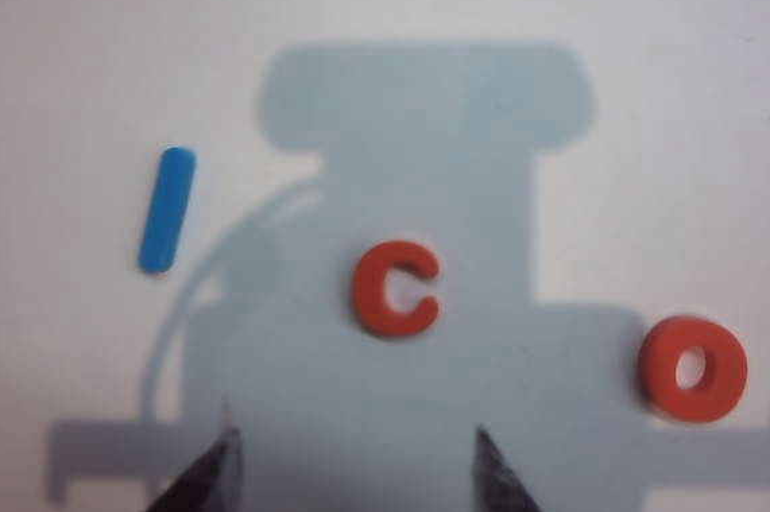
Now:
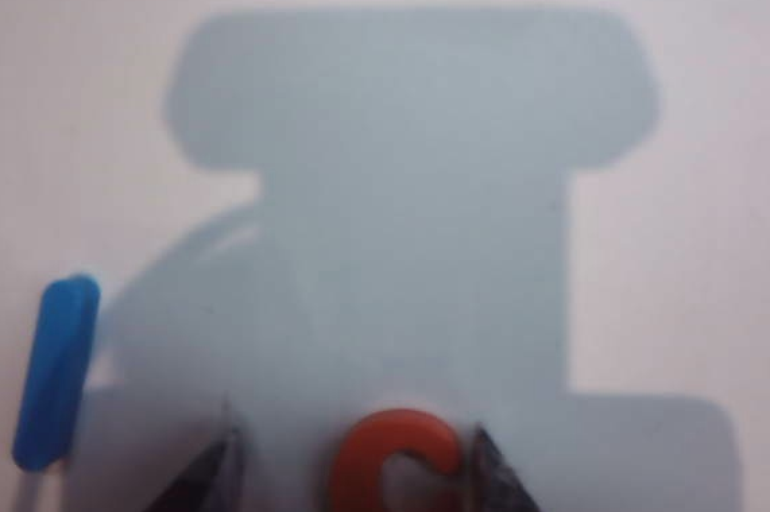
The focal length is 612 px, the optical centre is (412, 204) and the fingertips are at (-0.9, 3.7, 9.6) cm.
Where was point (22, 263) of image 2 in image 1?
[146, 137]
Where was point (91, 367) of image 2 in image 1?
[189, 208]
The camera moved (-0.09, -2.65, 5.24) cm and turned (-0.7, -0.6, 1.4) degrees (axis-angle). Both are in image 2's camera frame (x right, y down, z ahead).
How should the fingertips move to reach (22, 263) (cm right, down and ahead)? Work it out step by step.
Match in image 1: (146, 137)
Lens distortion: small
Corrected for the turn = (146, 137) rotated by (0.7, 0.6, -1.4) degrees = (152, 136)
Shift in x = 152 - 22 = 130 px
Pixels from centre = 152 - 412 = -260 px
Depth = (focal length × move right - pixels from centre × move ahead) / shift = (612 × (-0.09) - (-260) × 5.24) / 130 = (-55.08 - (-1362.4)) / 130 = 1307.32 / 130 = 10.1 cm
Right of the camera = (x - centre x) × depth / focal length = (22 - 412) × 10.1 / 612 = -6.4 cm
Down from the camera = (y - centre y) × depth / focal length = (263 - 204) × 10.1 / 612 = 1.0 cm
From the fingertips = (right, down, depth) - fingertips = (-6.4, 1.0, 10.1) - (-0.9, 3.7, 9.6) = (-5.5, -2.7, 0.5) cm
Would the fingertips close on that exact spot? no
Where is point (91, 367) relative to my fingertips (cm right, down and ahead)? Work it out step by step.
Match in image 1: (189, 208)
Lens distortion: small
Corrected for the turn = (189, 208) rotated by (0.7, 0.6, -1.4) degrees = (196, 206)
Shift in y = 206 - 367 = -161 px
Pixels from centre = 206 - 204 = 2 px
Depth = (focal length × move down - pixels from centre × move ahead) / shift = (612 × (-2.65) - 2 × 5.24) / (-161) = (-1621.8 - 10.48) / (-161) = -1632.28 / (-161) = 10.1 cm
Right of the camera = (x - centre x) × depth / focal length = (91 - 412) × 10.1 / 612 = -5.3 cm
Down from the camera = (y - centre y) × depth / focal length = (367 - 204) × 10.1 / 612 = 2.7 cm
From the fingertips = (right, down, depth) - fingertips = (-5.3, 2.7, 10.1) - (-0.9, 3.7, 9.6) = (-4.4, -1.0, 0.5) cm
Would the fingertips close on that exact spot? maybe
